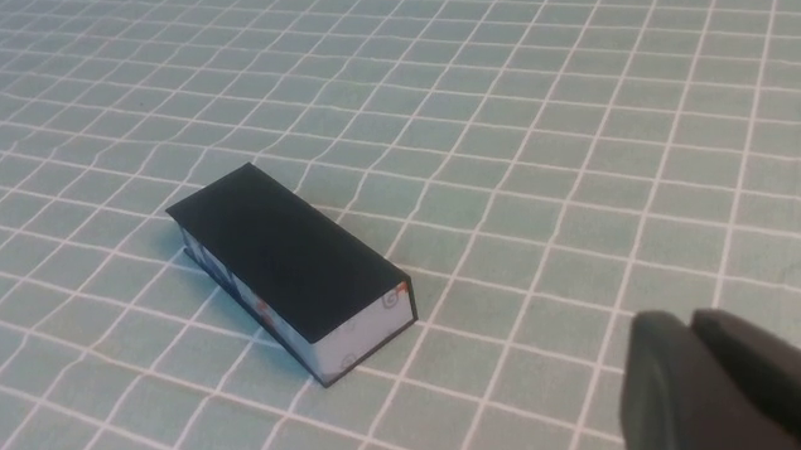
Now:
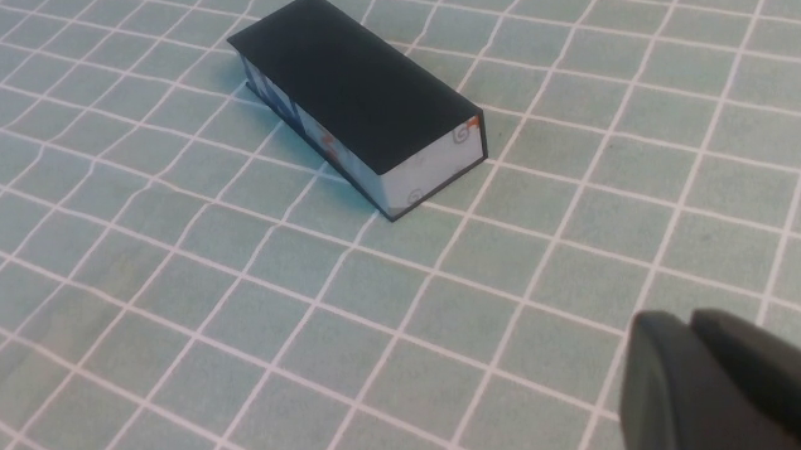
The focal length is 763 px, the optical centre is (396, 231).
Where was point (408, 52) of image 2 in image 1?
[340, 217]
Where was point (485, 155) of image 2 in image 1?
[415, 317]
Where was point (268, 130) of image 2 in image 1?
[204, 296]
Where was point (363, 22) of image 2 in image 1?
[298, 188]
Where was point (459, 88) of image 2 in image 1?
[389, 252]
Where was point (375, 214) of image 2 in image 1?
[309, 381]
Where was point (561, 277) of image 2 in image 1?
[491, 441]
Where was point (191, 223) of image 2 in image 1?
[123, 396]
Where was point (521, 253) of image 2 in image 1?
[452, 417]
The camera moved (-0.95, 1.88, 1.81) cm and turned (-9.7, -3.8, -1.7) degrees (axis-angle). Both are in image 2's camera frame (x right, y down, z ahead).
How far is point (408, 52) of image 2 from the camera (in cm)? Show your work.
Same point in image 1: (340, 217)
Lens distortion: small
Corrected for the turn = (340, 217) rotated by (9.7, 3.8, 1.7) degrees = (393, 85)
Parallax in y = 85 - 52 = 33 px
Pixels from centre = 85 - 231 = -146 px
Depth = (focal length * move down - pixels from centre * move ahead) / parallax = (763 * 1.88 - (-146) * 1.81) / 33 = (1434.44 - (-264.26)) / 33 = 1698.7 / 33 = 51.5 cm
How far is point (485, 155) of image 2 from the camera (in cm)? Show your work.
Same point in image 1: (415, 317)
Lens distortion: small
Corrected for the turn = (415, 317) rotated by (9.7, 3.8, 1.7) degrees = (465, 189)
Parallax in y = 189 - 155 = 34 px
Pixels from centre = 189 - 231 = -42 px
Depth = (focal length * move down - pixels from centre * move ahead) / parallax = (763 * 1.88 - (-42) * 1.81) / 34 = (1434.44 - (-76.02)) / 34 = 1510.46 / 34 = 44.4 cm
